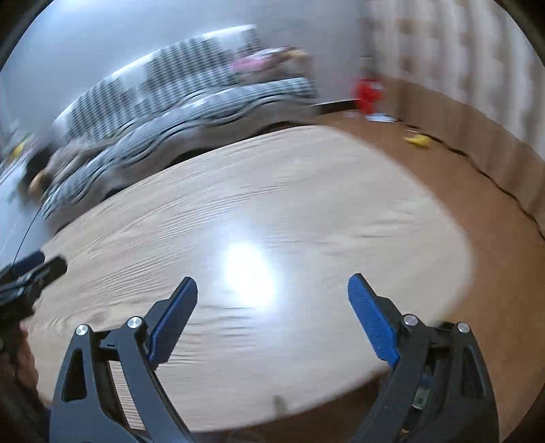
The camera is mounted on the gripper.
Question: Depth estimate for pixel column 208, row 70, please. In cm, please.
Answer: That's 101.7cm.

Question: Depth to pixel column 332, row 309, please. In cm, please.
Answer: It's about 19.5cm away.

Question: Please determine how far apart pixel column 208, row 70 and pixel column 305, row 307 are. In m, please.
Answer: It comes to 1.402m.

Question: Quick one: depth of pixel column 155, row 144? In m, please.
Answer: Estimated at 0.734m.

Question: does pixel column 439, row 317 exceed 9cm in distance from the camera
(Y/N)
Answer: Y

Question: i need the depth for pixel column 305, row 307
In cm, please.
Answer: Around 20.2cm.

